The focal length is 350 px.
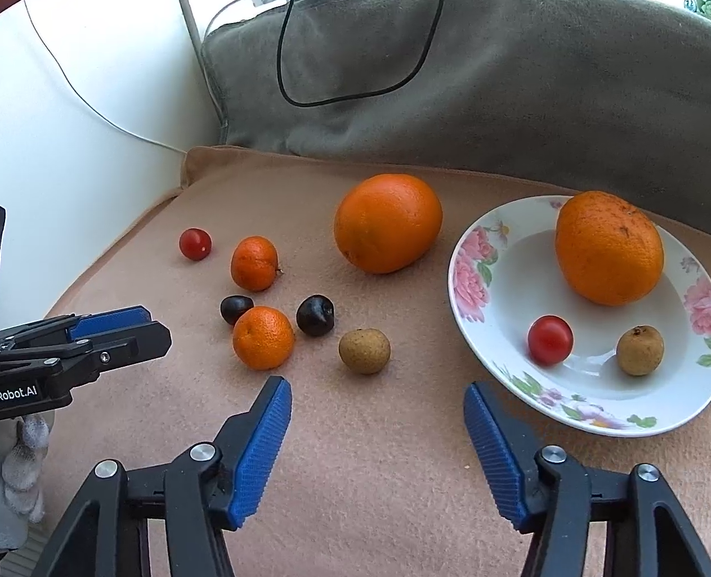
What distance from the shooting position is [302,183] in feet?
1.185

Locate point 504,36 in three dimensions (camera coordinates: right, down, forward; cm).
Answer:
(10.1, -17.9, 17.9)

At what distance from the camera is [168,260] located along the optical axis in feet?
1.048

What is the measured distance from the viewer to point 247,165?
41.6 centimetres

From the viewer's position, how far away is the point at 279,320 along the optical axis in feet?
0.643

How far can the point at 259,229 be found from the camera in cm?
31.7

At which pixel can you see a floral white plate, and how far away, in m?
(490, 330), 0.162 m

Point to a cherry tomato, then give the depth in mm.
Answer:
(550, 339), 151 mm

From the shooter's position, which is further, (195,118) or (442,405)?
(195,118)

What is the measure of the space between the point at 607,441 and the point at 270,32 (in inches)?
17.62

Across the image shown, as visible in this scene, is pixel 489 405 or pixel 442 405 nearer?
pixel 489 405

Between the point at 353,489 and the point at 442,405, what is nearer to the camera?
the point at 353,489

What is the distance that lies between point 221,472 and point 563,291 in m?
0.203

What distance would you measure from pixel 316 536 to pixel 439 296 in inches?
6.14

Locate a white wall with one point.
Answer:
[62, 111]

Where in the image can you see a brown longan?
(639, 351)

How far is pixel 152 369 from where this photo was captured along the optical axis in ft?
0.718

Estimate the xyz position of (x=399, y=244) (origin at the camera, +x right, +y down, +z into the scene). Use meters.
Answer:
(0.027, -0.027, 0.210)

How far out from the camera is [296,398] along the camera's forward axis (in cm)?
18.5

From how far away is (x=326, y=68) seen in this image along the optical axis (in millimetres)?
280

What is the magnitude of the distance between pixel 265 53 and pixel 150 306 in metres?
0.294
